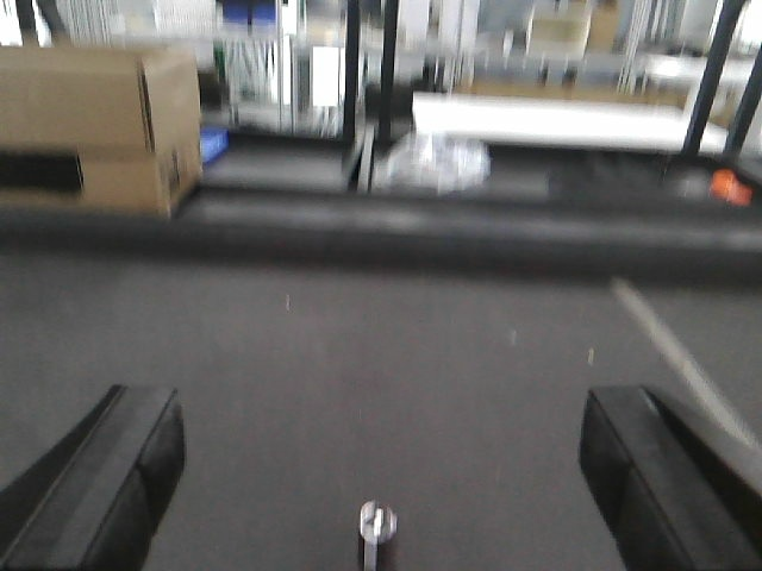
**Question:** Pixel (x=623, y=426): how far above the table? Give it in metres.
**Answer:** Around 0.356 metres.

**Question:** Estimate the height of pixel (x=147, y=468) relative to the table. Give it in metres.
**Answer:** Around 0.349 metres.

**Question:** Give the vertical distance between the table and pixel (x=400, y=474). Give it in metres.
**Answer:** Around 0.000 metres.

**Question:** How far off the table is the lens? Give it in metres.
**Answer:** Around 0.424 metres.

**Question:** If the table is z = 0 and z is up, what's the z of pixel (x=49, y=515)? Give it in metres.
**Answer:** Around 0.355 metres.

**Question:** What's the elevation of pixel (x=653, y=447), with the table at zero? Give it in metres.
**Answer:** Around 0.356 metres.

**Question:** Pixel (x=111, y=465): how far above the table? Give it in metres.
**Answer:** Around 0.353 metres.

